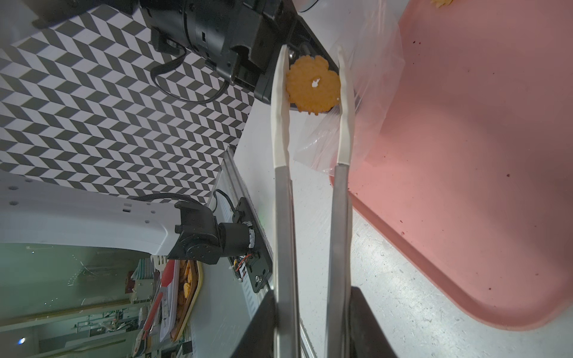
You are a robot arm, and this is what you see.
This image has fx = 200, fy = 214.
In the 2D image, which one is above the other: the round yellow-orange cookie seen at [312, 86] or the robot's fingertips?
The round yellow-orange cookie seen at [312, 86].
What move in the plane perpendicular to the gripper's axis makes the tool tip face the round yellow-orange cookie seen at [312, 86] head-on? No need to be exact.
Right: 0 cm; up: 8 cm.
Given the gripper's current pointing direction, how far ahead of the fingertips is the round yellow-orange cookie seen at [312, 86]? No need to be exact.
7 cm.
